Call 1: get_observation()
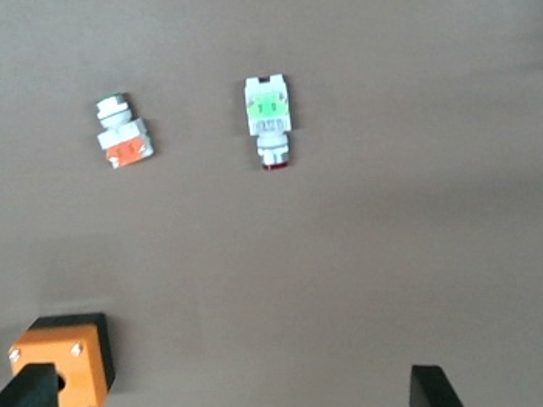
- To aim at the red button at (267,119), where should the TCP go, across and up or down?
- right by 6 mm, up by 77 mm
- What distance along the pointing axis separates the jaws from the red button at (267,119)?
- ~374 mm
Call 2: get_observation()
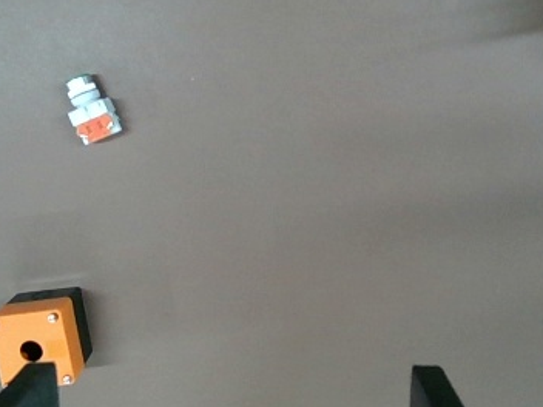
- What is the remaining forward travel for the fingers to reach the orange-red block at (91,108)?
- ~408 mm
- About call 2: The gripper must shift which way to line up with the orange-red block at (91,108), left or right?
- left
